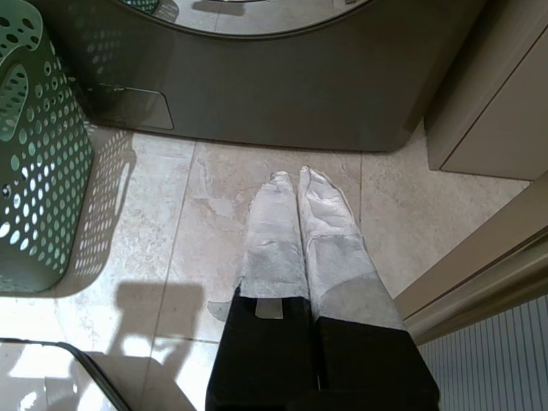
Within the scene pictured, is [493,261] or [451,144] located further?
[451,144]

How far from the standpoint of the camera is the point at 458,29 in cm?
57.1

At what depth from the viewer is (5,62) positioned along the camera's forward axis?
481 millimetres

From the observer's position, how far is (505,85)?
61.1cm

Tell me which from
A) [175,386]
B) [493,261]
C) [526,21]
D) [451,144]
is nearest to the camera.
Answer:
[493,261]

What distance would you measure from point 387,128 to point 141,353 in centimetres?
56.5

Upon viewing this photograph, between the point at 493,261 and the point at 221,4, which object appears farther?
the point at 221,4

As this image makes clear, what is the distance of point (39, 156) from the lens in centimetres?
58.5

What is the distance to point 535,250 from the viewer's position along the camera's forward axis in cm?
28.8

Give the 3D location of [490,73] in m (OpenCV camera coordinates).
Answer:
(0.313, -0.191, 0.620)

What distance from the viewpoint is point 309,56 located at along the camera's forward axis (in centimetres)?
61.6

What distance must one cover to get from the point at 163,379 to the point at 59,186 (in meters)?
0.346

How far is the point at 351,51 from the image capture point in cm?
60.4

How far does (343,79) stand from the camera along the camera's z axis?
656mm

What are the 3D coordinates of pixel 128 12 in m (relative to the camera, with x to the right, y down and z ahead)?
(-0.201, -0.267, 0.578)

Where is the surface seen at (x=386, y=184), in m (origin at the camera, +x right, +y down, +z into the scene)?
(0.215, -0.040, 0.828)

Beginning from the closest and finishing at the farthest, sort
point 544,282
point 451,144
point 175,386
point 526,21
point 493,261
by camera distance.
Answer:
point 544,282
point 493,261
point 526,21
point 175,386
point 451,144

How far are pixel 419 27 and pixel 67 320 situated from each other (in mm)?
698

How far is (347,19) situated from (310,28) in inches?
1.97

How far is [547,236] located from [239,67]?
48.3 cm

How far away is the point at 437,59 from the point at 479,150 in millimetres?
223

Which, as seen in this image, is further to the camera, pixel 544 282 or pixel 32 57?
pixel 32 57

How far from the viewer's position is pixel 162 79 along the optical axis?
0.694m
